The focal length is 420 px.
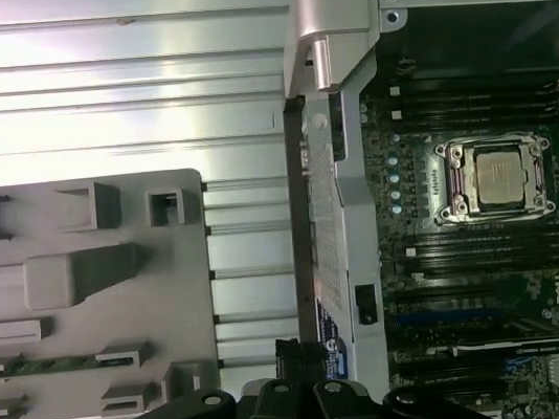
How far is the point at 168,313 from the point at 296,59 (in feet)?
0.80

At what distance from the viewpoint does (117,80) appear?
1.221 ft

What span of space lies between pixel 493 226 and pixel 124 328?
33.4cm

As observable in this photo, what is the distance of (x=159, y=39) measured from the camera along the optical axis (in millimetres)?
374

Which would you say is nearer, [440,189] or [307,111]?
[307,111]

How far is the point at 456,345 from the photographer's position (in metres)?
0.29

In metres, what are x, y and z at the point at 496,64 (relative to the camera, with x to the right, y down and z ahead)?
(0.183, -0.122, 0.346)

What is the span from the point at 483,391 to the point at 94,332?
1.110 ft

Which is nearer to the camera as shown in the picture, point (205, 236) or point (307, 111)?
point (307, 111)

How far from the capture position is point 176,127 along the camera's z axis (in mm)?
373

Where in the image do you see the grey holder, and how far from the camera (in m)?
[179, 294], 0.365 m

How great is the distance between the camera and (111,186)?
1.163 ft

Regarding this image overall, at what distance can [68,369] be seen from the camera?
1.125ft

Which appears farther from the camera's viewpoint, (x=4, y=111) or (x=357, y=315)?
(x=4, y=111)

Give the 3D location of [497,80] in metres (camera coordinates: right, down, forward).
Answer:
(0.192, -0.114, 0.362)

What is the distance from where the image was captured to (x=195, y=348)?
0.36 m

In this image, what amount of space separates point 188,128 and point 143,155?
4.7cm

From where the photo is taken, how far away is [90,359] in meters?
0.35
